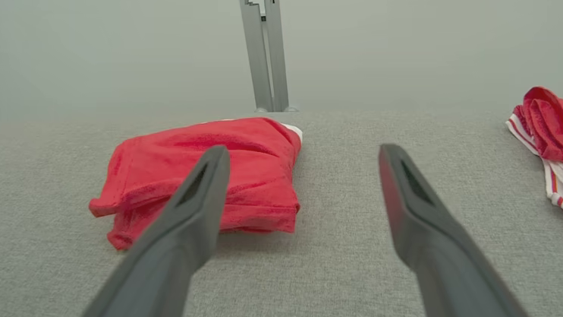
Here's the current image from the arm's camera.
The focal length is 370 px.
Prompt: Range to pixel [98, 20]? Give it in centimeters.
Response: 82.1 cm.

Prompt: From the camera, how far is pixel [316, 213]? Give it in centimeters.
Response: 31.6 cm.

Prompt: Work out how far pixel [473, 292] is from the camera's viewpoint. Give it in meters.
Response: 0.065 m.

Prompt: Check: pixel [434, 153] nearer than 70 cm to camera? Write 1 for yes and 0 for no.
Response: 1

